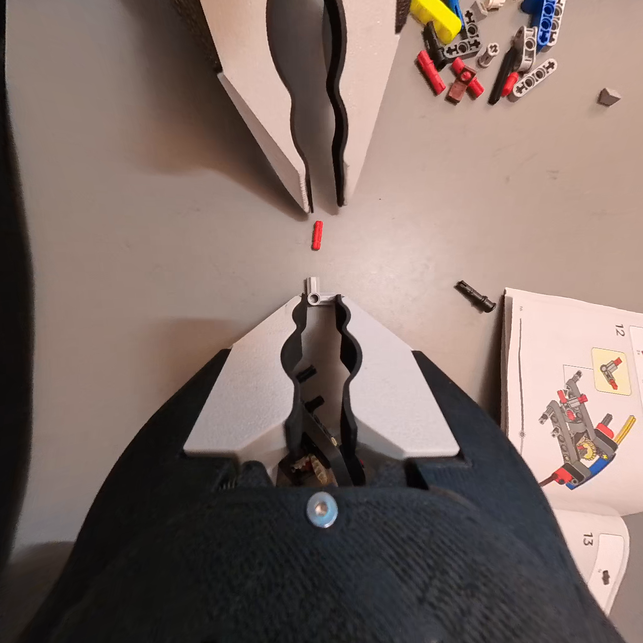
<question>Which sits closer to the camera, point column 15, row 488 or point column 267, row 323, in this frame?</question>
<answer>point column 267, row 323</answer>
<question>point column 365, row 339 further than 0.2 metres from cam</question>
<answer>no</answer>
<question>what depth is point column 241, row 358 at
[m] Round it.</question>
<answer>0.09</answer>
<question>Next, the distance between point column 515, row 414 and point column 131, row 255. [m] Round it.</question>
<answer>0.23</answer>
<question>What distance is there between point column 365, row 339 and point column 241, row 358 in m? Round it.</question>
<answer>0.04</answer>
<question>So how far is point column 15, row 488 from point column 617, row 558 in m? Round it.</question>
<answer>0.35</answer>
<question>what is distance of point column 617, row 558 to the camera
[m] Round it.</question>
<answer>0.17</answer>
